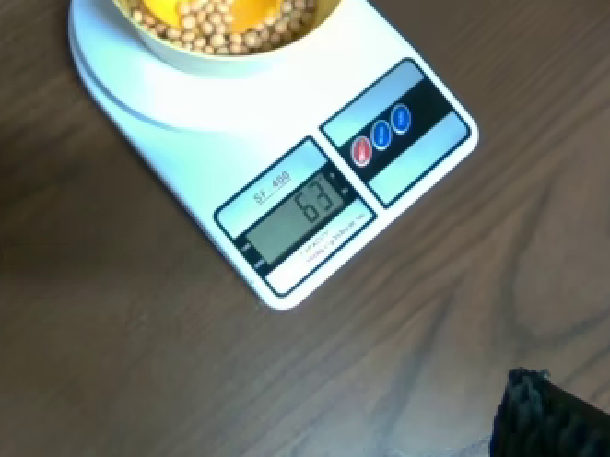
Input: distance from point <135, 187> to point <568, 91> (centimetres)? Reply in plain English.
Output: I get 25.7cm.
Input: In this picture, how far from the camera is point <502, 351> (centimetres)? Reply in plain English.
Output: That's 33.0cm.
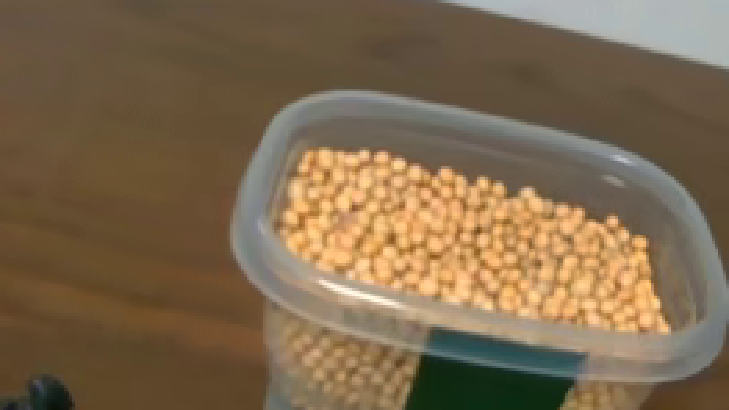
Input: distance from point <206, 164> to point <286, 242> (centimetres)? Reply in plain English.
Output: I get 14.2cm.
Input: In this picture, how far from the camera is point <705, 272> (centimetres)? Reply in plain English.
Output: That's 29.2cm.
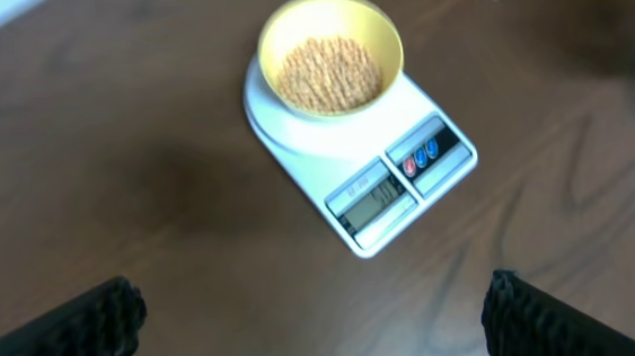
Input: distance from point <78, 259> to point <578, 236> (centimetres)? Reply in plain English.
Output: I get 45.6cm.
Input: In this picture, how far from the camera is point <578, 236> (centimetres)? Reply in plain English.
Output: That's 33.5cm.
